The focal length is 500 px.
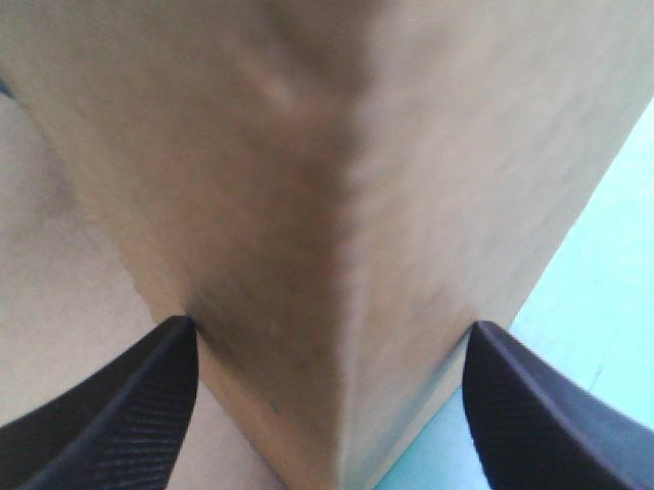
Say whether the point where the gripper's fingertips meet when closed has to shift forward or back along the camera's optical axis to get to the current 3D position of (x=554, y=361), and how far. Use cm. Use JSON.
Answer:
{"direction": "forward", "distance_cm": 7.4}

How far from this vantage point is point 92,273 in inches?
9.03

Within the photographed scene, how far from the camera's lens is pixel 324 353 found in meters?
0.072

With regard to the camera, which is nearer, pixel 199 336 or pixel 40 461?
pixel 40 461

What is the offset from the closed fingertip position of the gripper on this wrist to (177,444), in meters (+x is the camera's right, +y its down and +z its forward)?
(-0.033, 0.016, -0.014)

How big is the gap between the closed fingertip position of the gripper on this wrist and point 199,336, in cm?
3.6

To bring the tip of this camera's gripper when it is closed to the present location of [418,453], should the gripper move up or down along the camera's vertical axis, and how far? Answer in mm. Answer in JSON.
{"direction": "down", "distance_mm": 51}

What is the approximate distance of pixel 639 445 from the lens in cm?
7.1

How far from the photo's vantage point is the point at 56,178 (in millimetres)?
259

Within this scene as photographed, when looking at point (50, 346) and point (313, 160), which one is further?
point (50, 346)

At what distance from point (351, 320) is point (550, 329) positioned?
0.165 metres

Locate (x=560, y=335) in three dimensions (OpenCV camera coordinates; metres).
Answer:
(0.093, 0.045, 0.201)

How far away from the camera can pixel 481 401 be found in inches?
4.28

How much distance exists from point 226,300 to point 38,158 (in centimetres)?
22.5

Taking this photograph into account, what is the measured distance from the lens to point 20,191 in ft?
0.843

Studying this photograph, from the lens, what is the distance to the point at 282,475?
0.573 feet

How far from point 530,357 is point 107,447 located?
77 millimetres

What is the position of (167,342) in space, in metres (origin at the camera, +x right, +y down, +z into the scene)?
(-0.032, 0.024, 0.102)

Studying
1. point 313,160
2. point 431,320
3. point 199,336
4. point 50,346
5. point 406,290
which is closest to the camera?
point 313,160

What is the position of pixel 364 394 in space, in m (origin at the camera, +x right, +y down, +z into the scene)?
(0.007, 0.031, 0.090)

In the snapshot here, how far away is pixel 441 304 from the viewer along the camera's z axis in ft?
0.300

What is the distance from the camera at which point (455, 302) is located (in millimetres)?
97

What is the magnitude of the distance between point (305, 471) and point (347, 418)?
0.056 meters

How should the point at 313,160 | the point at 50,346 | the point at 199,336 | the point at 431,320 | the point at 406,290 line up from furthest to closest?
the point at 50,346
the point at 199,336
the point at 431,320
the point at 406,290
the point at 313,160

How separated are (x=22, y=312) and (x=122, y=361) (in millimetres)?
158

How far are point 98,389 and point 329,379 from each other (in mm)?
39

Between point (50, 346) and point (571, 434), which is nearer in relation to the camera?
point (571, 434)
